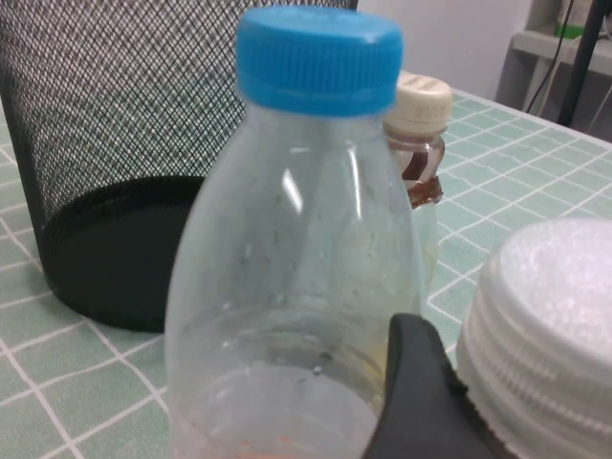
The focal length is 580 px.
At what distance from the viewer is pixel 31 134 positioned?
0.322 metres

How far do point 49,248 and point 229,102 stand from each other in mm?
143

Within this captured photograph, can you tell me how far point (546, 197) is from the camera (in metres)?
0.528

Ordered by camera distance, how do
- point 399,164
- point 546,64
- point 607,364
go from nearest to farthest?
point 607,364, point 399,164, point 546,64

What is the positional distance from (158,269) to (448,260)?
0.687 ft

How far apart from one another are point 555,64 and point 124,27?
109.4 centimetres

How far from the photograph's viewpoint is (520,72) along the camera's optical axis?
1.258 metres

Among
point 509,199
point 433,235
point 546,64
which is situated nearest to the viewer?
point 433,235

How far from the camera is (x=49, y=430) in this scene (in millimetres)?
281

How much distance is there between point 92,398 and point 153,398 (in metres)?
0.031

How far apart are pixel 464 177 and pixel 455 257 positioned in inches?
5.32

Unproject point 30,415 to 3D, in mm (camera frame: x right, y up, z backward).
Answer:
(-134, -88, -287)

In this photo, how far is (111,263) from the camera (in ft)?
1.166

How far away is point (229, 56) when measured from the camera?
0.316m

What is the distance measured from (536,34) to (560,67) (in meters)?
0.082

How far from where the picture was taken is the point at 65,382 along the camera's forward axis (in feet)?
1.006

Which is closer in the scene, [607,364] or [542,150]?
[607,364]

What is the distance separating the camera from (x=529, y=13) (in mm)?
1174

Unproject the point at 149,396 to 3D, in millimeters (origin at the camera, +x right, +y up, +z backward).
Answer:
(-80, -83, -304)

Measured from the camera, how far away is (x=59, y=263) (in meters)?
0.355

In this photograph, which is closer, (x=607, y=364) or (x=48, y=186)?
(x=607, y=364)

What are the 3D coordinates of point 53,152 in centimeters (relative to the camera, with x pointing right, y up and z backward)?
(-14.1, 4.8, -32.8)
